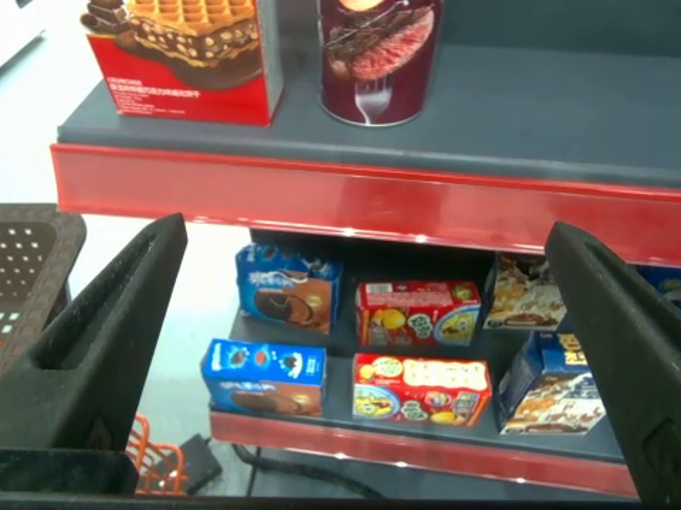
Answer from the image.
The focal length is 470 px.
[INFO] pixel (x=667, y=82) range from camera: 31 centimetres
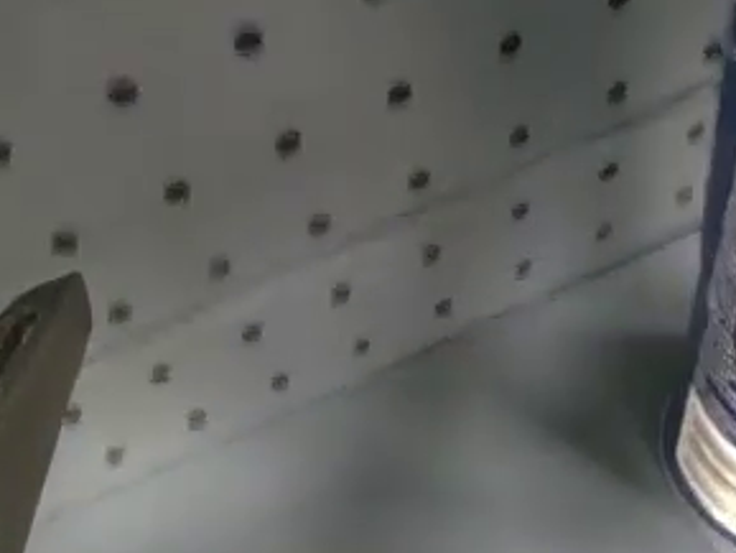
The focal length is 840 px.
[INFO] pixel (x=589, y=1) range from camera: 18 centimetres
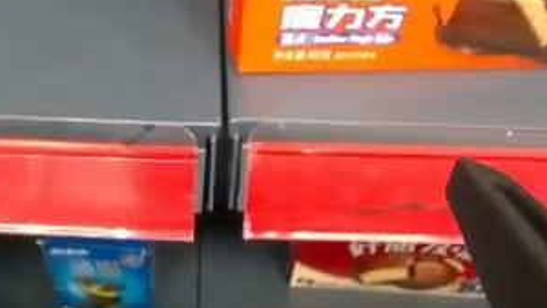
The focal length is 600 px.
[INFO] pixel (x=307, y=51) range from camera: 25 centimetres
